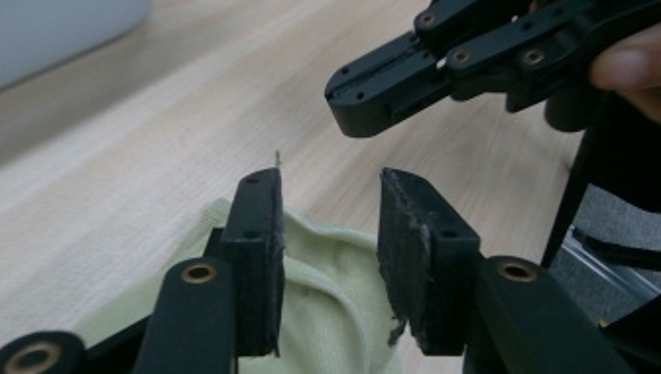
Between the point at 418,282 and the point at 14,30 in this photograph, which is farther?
the point at 14,30

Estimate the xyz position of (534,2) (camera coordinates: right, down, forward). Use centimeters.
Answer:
(7.7, -7.0, 16.6)

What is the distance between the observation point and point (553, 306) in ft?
0.210

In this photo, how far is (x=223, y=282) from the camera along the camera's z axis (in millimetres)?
66

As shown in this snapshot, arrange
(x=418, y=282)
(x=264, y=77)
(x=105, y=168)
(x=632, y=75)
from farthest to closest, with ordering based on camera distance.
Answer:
(x=264, y=77) > (x=105, y=168) > (x=632, y=75) > (x=418, y=282)

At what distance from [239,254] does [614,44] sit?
0.452ft

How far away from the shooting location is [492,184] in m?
0.258

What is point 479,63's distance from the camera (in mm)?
146

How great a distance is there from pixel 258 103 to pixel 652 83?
0.161m

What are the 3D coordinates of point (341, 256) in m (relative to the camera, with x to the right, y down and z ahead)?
(0.004, 0.030, 0.186)

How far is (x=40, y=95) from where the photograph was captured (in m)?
0.174

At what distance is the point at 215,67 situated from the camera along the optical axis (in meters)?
0.222

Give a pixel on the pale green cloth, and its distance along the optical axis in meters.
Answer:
(313, 329), 0.158 meters

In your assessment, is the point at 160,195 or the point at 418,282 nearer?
the point at 418,282

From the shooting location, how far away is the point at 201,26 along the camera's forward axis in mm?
234

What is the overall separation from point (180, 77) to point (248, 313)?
0.168m

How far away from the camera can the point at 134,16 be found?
19.9 cm

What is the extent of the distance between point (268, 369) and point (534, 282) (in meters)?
0.114
